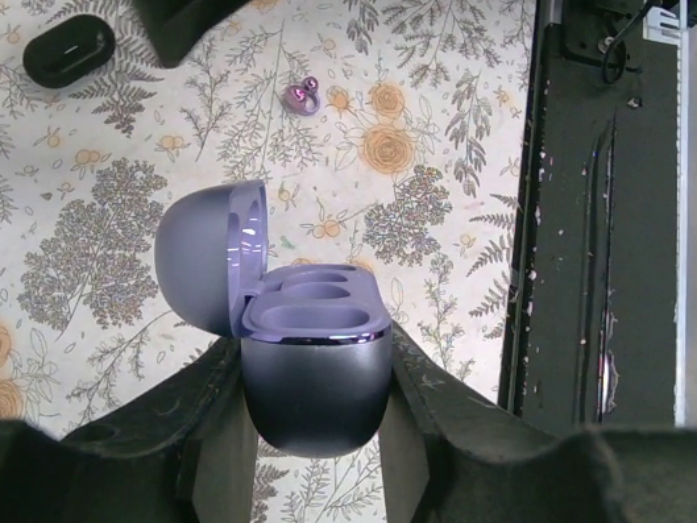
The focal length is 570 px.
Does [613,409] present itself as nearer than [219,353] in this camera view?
No

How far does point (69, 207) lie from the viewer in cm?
38.7

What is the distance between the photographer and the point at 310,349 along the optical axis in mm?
90

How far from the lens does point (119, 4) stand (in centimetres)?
42.6

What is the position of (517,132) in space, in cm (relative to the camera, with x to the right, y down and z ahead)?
(13.6, -10.4, 46.1)

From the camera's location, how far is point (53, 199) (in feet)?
1.27

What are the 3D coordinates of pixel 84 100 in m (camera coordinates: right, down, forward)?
(-0.193, -0.118, 0.405)

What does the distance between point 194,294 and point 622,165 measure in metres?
0.45

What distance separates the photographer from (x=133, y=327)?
0.38 meters

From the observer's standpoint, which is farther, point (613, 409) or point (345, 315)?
point (613, 409)

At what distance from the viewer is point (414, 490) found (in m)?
0.08

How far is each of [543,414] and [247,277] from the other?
356 mm

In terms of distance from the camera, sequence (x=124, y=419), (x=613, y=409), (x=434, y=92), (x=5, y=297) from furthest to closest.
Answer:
(x=434, y=92) > (x=613, y=409) > (x=5, y=297) > (x=124, y=419)

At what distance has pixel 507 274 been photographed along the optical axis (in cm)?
43.4

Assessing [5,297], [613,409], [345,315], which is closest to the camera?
[345,315]

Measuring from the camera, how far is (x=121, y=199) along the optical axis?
1.294 feet

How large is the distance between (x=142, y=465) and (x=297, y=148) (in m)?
0.39

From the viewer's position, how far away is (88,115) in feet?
1.32

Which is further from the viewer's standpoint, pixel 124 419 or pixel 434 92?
pixel 434 92

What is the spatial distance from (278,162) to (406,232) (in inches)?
4.27

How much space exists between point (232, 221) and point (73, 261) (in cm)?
31.4

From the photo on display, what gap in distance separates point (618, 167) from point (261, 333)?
448mm

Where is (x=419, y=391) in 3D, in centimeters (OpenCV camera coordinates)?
(1.2, 2.2, 9.4)
